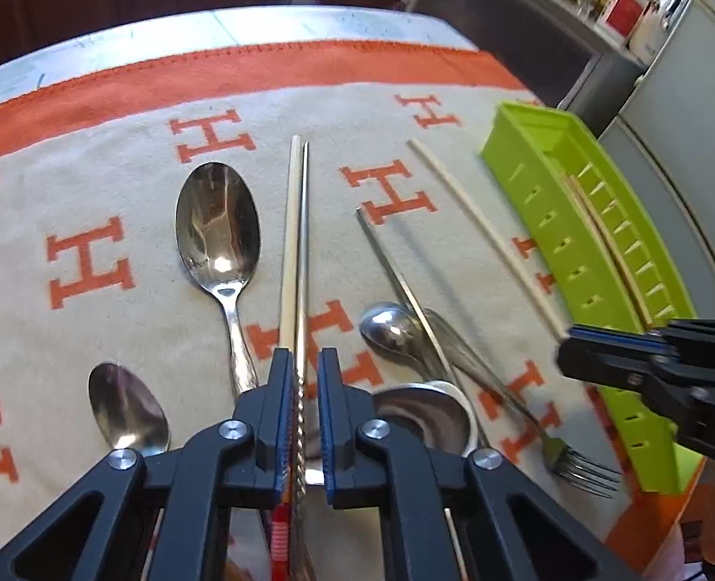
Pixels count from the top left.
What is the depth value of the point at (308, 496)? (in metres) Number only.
0.131

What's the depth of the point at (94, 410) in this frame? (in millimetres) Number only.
111

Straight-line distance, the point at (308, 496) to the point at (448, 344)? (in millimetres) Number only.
96

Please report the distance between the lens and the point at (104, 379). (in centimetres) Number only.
11.4

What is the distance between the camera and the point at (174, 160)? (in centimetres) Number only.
18.0

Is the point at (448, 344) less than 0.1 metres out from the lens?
no

